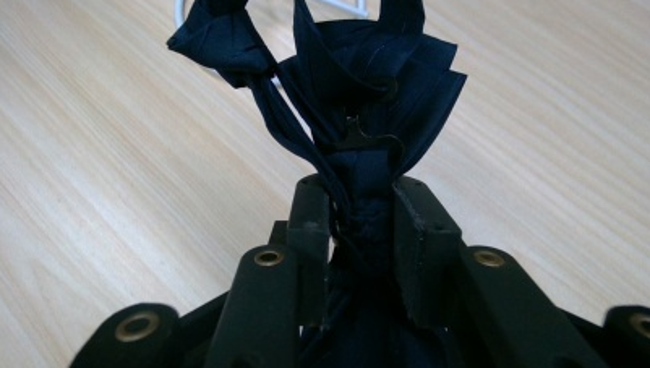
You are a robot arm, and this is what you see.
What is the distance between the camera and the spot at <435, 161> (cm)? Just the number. 22.1
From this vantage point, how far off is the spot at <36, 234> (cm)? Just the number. 20.5
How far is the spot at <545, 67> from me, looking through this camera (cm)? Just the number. 24.2
